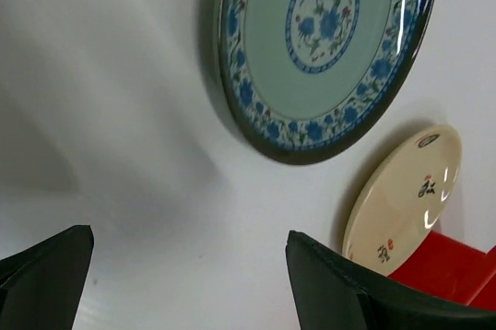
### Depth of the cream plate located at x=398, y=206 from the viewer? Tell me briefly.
Somewhere near 0.331 meters.

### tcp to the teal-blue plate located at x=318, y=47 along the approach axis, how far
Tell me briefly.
The teal-blue plate located at x=318, y=47: 0.105 meters.

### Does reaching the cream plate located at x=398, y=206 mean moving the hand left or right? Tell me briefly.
Pretty sure it's right.

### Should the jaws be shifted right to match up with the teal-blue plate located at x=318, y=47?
Yes.

